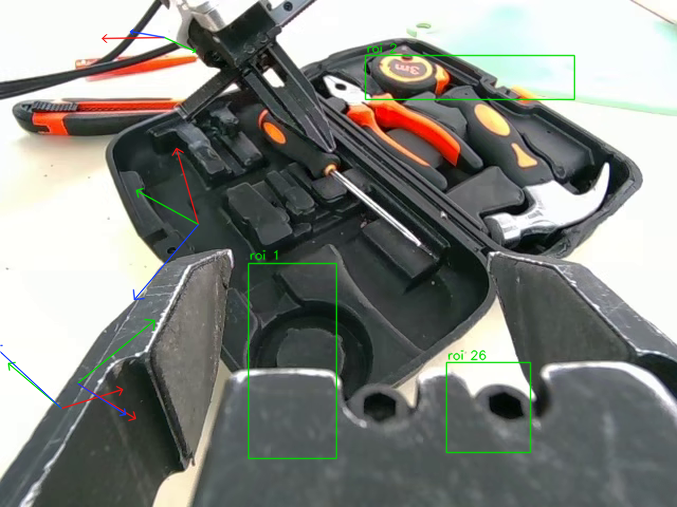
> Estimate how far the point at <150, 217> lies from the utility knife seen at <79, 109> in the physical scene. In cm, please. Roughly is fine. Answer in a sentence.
The segment joining the utility knife seen at <79, 109> and the point at <150, 217> has a length of 16 cm.
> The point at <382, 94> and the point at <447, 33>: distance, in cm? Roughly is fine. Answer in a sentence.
From the point at <382, 94> to the point at <447, 33> it is 19 cm.
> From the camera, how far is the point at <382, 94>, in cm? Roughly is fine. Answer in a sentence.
The point at <382, 94> appears at a camera distance of 34 cm.
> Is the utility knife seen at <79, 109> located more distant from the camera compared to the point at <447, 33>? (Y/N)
N
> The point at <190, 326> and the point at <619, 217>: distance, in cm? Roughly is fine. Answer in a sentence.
The 3D distance between the point at <190, 326> and the point at <619, 217> comes to 31 cm.
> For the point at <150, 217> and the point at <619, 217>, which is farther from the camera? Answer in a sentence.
Between the point at <619, 217> and the point at <150, 217>, the one that lies farther from the camera is the point at <619, 217>.
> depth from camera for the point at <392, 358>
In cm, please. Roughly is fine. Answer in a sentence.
The camera sees the point at <392, 358> at a depth of 19 cm.
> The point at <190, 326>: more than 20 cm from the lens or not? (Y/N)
N
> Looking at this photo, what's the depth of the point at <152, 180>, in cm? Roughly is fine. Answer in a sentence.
From where the picture was taken, the point at <152, 180> is about 28 cm away.
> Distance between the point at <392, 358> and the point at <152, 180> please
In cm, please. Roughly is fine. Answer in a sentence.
The point at <152, 180> lies at a distance from the point at <392, 358> of about 20 cm.
